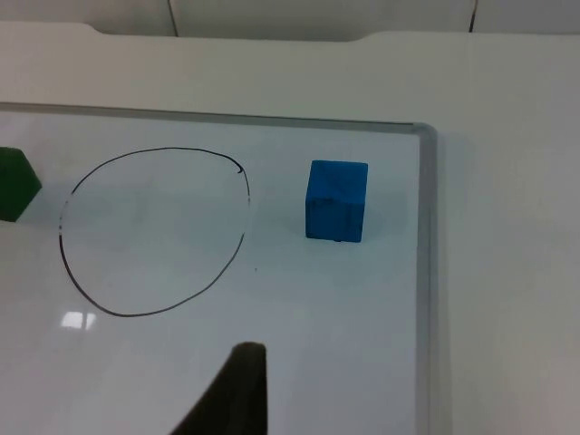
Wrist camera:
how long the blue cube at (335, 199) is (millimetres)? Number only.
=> 68
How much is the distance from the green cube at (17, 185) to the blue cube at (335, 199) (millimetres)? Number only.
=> 302
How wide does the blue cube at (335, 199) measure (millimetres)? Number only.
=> 47
